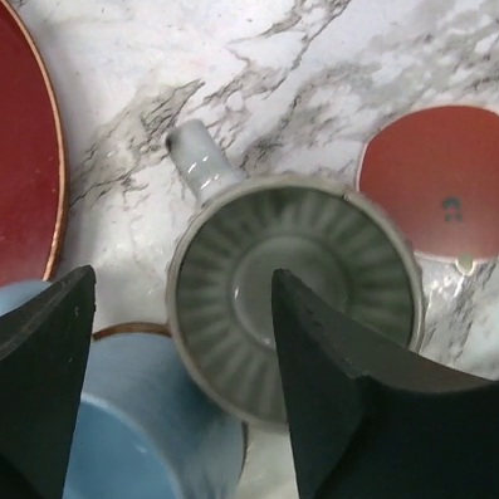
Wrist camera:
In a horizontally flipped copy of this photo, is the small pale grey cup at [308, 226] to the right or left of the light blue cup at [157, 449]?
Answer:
left
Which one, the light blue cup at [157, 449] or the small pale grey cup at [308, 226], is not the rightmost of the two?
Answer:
the light blue cup
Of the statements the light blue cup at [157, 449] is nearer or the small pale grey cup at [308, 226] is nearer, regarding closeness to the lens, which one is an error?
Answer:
the small pale grey cup is nearer
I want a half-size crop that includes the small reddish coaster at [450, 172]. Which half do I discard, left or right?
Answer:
left
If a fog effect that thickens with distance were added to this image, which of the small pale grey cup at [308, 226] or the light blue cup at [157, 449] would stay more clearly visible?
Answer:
the light blue cup
